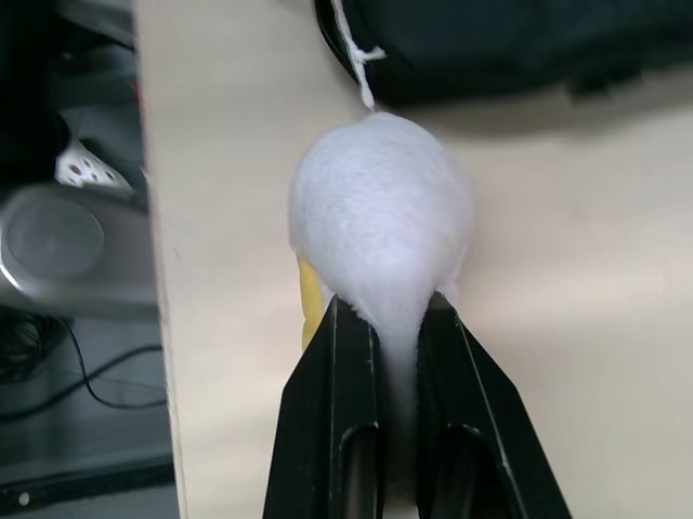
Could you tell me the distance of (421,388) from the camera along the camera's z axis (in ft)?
0.22

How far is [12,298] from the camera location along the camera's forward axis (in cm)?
30.4

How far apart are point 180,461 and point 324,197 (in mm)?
129

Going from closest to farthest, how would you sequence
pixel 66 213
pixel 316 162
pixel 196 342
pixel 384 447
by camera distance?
pixel 384 447
pixel 316 162
pixel 196 342
pixel 66 213

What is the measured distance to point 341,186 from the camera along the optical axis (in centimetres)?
8.6

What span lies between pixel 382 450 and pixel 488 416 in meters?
0.02

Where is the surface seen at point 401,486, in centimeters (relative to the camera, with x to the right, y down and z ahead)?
(0.8, 3.8, 7.1)

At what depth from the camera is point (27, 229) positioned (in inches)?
12.00

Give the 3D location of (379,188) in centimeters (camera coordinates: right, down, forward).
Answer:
(0.6, -1.4, 8.3)

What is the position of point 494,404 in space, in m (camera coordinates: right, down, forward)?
(0.021, 0.021, 0.062)

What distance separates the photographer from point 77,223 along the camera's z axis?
0.33 metres

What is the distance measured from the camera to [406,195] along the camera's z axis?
0.274 ft

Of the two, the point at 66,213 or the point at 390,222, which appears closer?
the point at 390,222

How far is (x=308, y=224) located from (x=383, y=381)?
1.46 inches

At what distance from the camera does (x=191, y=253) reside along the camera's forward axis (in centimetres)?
17.9

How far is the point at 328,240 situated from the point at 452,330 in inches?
1.11

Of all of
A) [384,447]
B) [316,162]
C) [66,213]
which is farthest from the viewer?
[66,213]

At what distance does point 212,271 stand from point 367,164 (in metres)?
0.11

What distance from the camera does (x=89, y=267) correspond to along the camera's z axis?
1.066ft

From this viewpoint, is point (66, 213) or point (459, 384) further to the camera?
point (66, 213)

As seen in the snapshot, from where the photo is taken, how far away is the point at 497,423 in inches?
2.38

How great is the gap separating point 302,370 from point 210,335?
0.381ft
